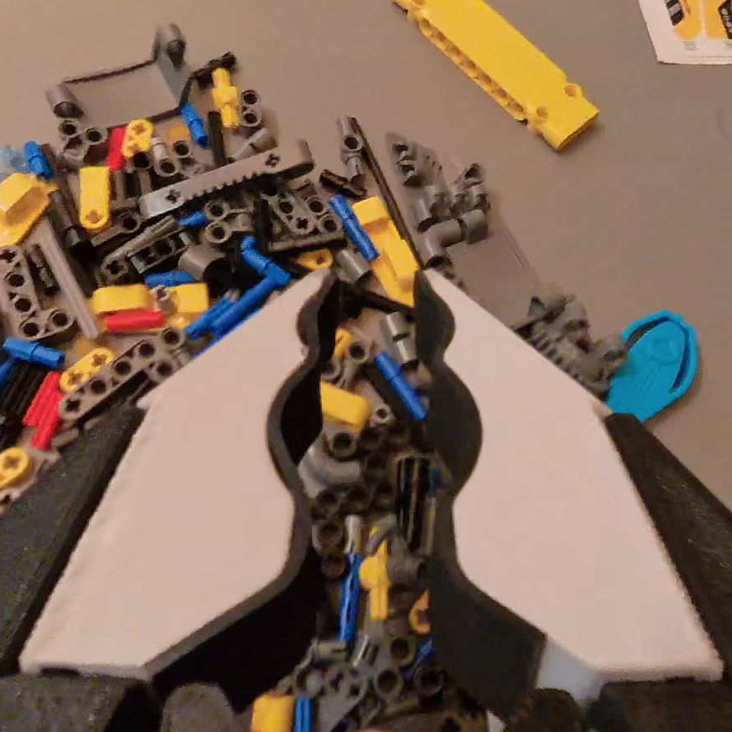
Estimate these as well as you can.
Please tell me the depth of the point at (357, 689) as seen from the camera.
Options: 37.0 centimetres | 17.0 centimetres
17.0 centimetres
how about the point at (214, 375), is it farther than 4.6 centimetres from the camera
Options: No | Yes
Yes
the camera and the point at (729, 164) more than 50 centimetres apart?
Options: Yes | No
No
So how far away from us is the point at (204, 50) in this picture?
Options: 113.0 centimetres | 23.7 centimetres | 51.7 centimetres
23.7 centimetres
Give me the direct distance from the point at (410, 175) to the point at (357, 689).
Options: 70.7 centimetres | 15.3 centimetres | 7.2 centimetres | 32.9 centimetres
15.3 centimetres
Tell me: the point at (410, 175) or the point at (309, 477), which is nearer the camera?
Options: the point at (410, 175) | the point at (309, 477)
the point at (309, 477)
